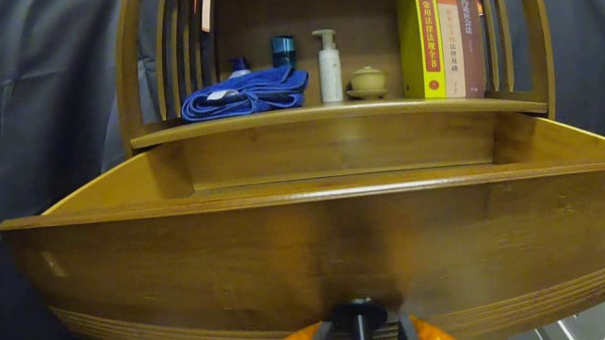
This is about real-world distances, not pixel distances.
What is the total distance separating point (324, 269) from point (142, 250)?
9.6cm

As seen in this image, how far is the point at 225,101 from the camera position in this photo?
491mm

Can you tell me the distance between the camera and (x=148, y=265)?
14.5cm

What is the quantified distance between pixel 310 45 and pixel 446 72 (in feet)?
1.104

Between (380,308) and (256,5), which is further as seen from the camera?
(256,5)

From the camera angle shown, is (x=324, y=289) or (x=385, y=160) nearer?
(x=324, y=289)

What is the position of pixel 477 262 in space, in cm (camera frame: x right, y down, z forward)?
(8.4, 5.1, 12.7)

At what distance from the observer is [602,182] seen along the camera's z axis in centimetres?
10.7

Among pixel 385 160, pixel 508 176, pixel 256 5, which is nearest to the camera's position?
pixel 508 176

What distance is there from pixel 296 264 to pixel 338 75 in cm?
64.1

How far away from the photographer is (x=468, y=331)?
0.451 ft

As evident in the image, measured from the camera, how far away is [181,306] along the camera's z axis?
0.497ft

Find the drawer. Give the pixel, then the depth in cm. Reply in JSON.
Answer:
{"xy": [338, 257], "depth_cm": 13.2}

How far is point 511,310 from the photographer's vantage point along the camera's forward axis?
133 mm

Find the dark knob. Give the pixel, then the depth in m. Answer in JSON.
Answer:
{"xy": [359, 320], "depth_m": 0.127}

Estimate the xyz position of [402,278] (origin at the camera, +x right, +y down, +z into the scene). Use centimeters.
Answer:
(4.6, 5.9, 13.2)

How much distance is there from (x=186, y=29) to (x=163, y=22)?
9.5cm

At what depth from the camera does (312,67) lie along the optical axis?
2.360 ft

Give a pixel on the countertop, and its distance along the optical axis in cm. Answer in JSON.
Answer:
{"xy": [338, 116], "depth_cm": 36.5}

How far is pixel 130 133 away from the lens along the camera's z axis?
1.283 ft
